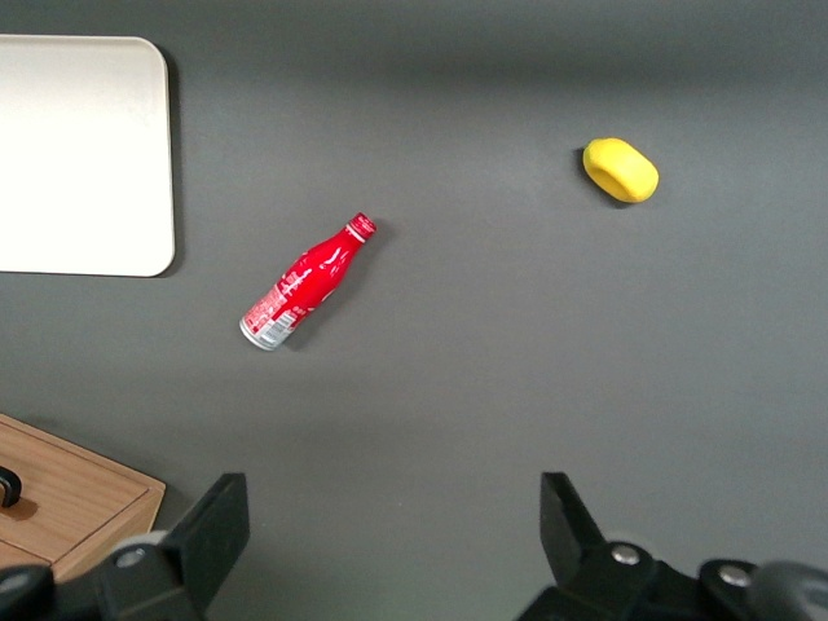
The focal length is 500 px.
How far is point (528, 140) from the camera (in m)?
0.555
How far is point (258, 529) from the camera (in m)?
0.633
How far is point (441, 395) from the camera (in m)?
0.600
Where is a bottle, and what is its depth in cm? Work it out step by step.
Position in the image: (312, 278)
Edge pixels: (250, 340), (371, 220)
Size in the image = √((371 − 250)² + (340 − 220)²) = 170 px
Real size ≈ 19.0 cm
Depth = focal length × real size / size in the image = 500 × 19.0 / 170 = 55.9 cm
